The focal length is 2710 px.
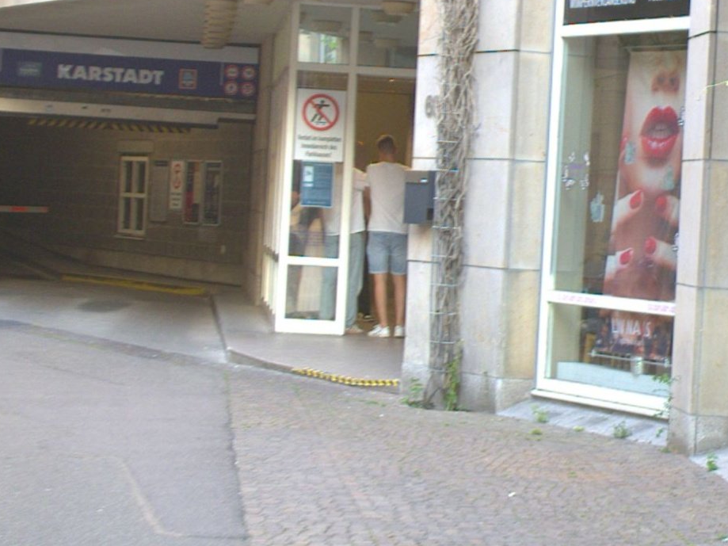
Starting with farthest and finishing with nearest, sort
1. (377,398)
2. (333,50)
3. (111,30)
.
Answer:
(111,30) → (333,50) → (377,398)

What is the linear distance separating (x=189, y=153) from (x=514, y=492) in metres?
25.1

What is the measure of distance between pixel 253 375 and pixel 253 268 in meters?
15.2

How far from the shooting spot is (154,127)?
3958 cm

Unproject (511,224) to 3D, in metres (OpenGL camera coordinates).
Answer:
(1.02, 0.33, -18.71)

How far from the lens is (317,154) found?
2532 cm

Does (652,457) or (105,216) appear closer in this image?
(652,457)

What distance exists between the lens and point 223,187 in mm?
37065

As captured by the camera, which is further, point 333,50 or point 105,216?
point 105,216

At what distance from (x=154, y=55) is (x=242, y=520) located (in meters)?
21.3

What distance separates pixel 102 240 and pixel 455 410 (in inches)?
928

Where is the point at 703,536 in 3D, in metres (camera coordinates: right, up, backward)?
(1.52, -1.17, -12.08)

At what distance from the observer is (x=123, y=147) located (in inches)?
1613

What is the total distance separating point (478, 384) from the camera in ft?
62.7

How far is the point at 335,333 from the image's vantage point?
24.7 metres

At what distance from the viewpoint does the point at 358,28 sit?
25.4m

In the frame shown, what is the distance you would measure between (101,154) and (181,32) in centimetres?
924

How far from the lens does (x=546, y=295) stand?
18684 mm

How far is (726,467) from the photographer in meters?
15.1

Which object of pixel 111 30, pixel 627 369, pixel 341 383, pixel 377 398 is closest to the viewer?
pixel 627 369

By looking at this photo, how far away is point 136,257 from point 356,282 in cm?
1512

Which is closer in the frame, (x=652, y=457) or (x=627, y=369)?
(x=652, y=457)

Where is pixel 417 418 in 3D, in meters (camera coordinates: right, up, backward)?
(0.35, -0.94, -17.69)
